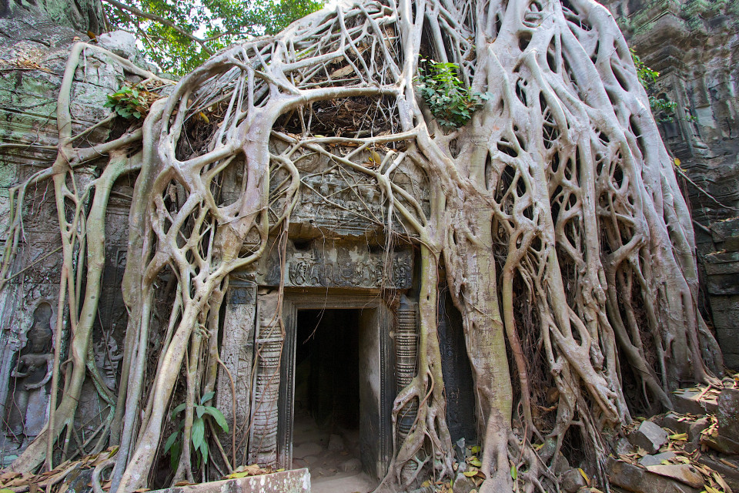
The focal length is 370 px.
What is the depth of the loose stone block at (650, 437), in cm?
276.6
